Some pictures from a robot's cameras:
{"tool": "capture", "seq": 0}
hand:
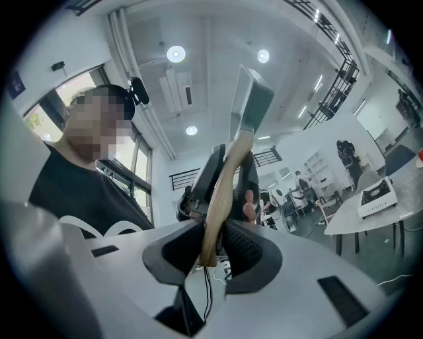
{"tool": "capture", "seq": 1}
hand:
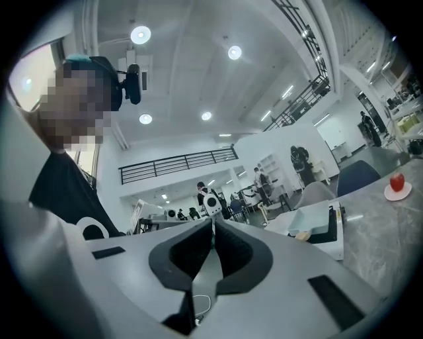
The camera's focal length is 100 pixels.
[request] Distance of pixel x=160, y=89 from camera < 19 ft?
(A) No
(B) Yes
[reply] (B) Yes
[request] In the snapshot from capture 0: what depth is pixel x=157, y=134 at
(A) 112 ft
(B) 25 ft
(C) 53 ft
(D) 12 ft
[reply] (D) 12 ft
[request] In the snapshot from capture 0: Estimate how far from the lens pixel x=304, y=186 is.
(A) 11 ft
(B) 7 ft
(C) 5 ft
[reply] (A) 11 ft
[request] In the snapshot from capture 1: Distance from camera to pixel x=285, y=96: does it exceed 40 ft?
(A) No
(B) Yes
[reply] (A) No
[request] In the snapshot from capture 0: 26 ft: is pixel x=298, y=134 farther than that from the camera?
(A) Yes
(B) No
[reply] (B) No
